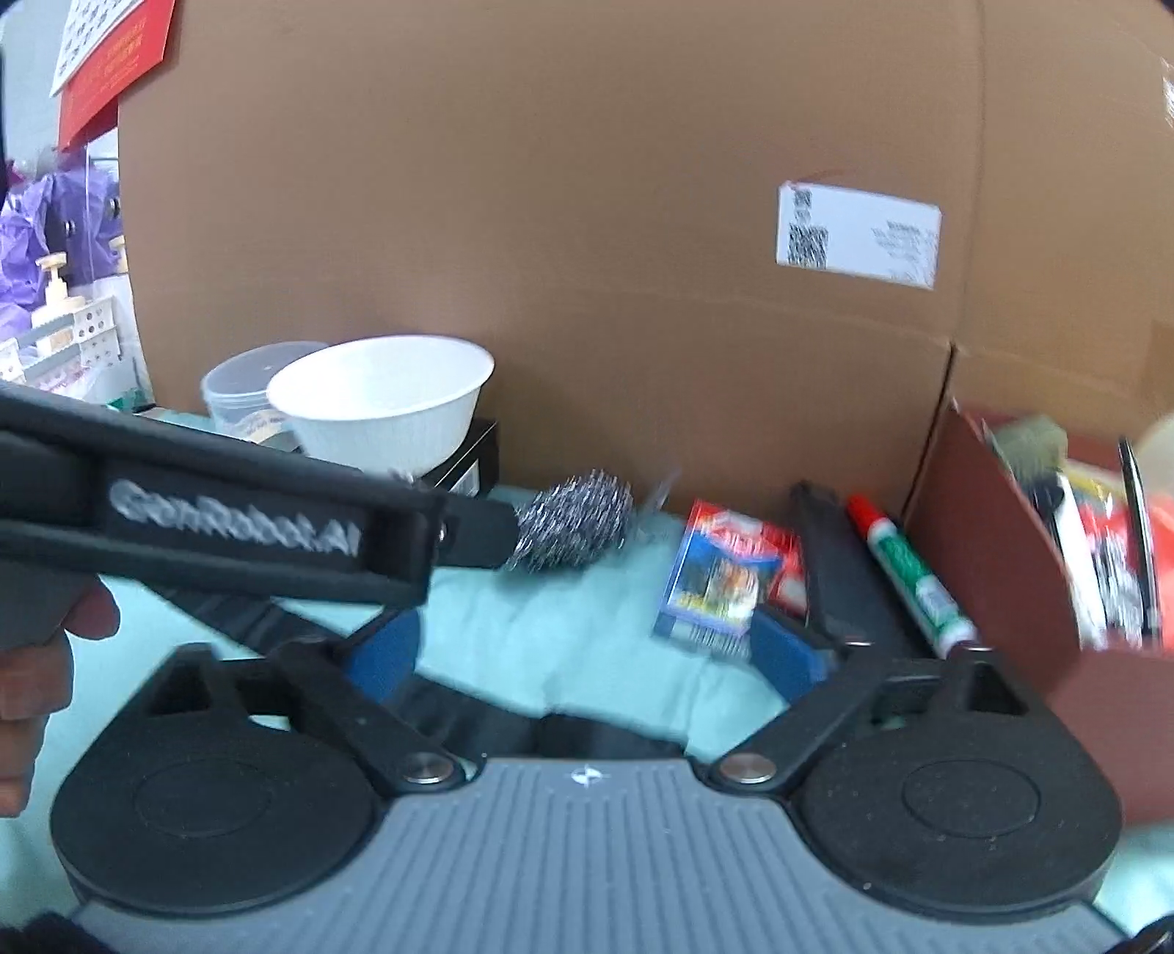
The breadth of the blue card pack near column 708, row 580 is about 4 centimetres.
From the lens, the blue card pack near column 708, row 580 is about 23 centimetres away.
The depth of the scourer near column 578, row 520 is 24 centimetres.
